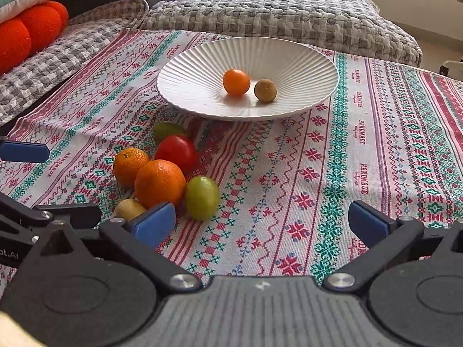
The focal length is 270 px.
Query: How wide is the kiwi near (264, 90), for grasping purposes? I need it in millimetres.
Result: 25 millimetres
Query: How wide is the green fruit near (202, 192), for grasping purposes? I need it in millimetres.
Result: 26 millimetres
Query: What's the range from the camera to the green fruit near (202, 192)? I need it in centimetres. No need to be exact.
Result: 19 centimetres
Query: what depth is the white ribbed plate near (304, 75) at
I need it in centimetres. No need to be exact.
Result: 32 centimetres
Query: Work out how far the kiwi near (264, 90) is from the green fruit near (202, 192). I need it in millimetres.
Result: 150 millimetres
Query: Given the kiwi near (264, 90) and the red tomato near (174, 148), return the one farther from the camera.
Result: the kiwi
